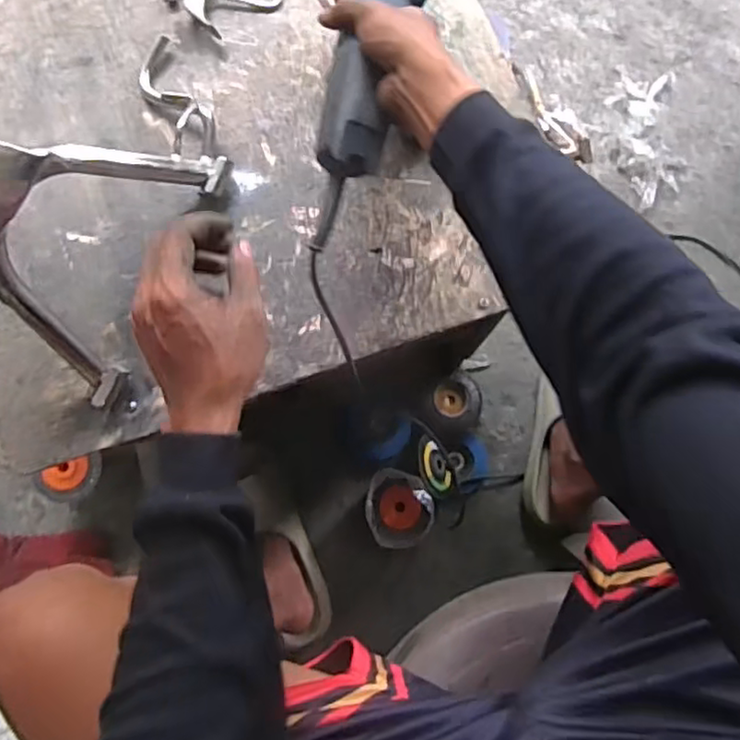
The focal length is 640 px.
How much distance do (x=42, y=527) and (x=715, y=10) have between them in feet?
4.954

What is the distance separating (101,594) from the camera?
0.518 metres

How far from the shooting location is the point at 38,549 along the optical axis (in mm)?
1031

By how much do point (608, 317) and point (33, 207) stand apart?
583mm

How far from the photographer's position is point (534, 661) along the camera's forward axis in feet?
2.080

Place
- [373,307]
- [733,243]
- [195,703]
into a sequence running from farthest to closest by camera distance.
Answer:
1. [733,243]
2. [373,307]
3. [195,703]

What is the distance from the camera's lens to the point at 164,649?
0.394 metres

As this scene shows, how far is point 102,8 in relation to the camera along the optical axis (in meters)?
0.680

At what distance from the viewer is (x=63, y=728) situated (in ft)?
1.536

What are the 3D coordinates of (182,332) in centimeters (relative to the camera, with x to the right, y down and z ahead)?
(-11.6, -2.5, 39.9)

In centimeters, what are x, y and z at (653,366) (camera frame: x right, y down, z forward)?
(13.6, -0.3, 30.2)

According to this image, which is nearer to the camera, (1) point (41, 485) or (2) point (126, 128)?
(2) point (126, 128)

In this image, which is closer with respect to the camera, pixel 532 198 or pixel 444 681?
pixel 532 198

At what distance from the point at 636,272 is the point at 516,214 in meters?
0.079

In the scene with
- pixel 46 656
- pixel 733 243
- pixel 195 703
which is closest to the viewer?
pixel 195 703

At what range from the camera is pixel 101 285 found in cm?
64.1

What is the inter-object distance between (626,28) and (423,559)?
3.373ft

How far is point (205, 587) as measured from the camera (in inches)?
15.82

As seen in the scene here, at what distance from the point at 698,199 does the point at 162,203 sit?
0.912 m

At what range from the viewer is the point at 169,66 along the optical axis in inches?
25.90

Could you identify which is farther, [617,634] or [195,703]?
[617,634]

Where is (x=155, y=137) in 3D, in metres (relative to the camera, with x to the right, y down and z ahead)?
(-0.223, -0.244, 0.646)

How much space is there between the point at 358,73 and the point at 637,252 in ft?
0.941
